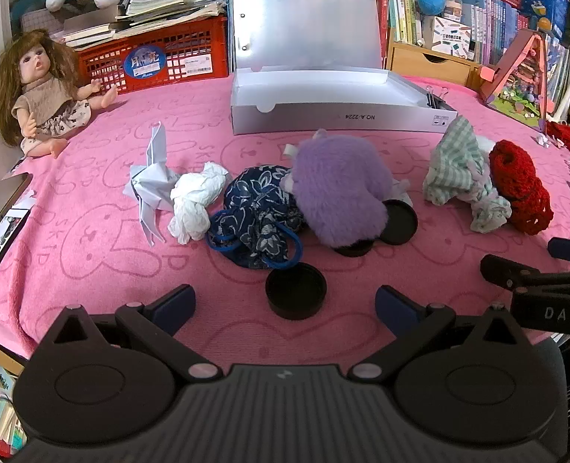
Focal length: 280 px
- How much distance separates the camera from the red crate near x=156, y=60?
[a] 26.4 cm
[b] 157.9 cm
[c] 47.9 cm
[d] 87.0 cm
- c
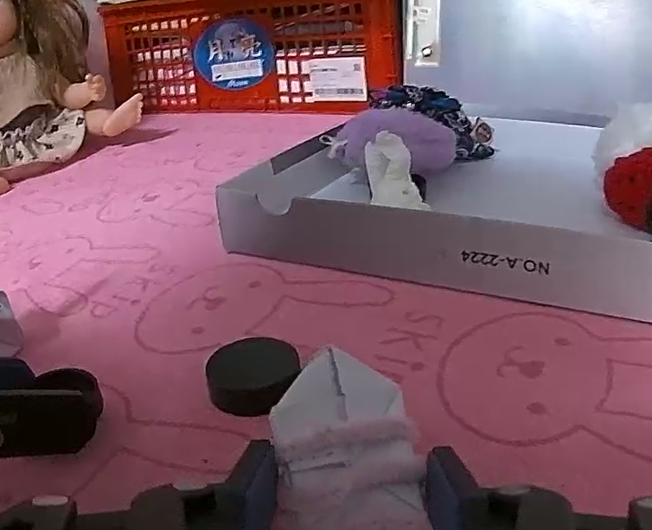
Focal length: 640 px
- How much distance separates the camera from the open silver box near x=531, y=273?
[a] 48.0 cm
[b] 25.2 cm
[c] 91.4 cm
- b
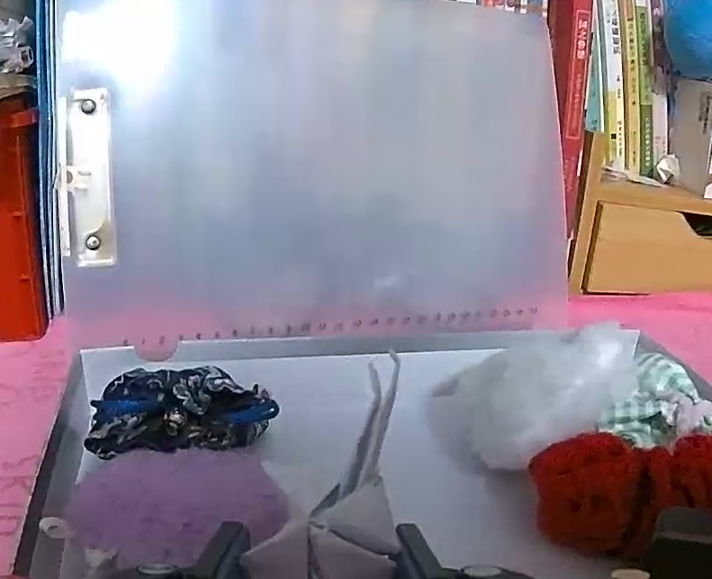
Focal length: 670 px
- How much distance separates the camera from the open flat grey box near x=69, y=448?
[a] 41.0 cm
[b] 14.4 cm
[c] 24.3 cm
- c
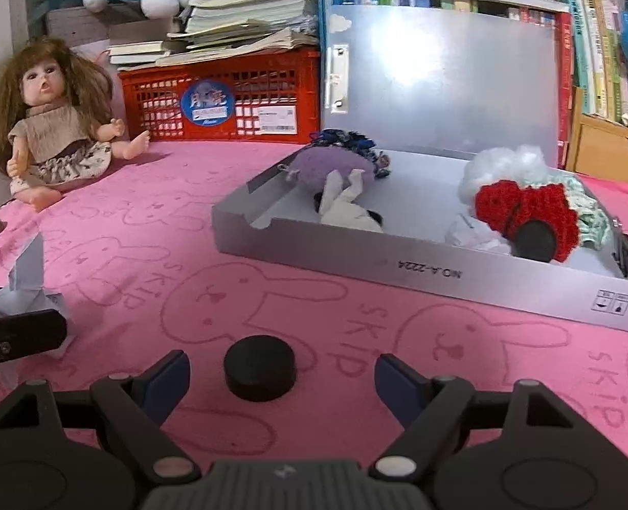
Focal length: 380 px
- How much distance separates the camera from the black round puck near x=260, y=368?
[a] 16.3 cm
[b] 9.5 cm
- a
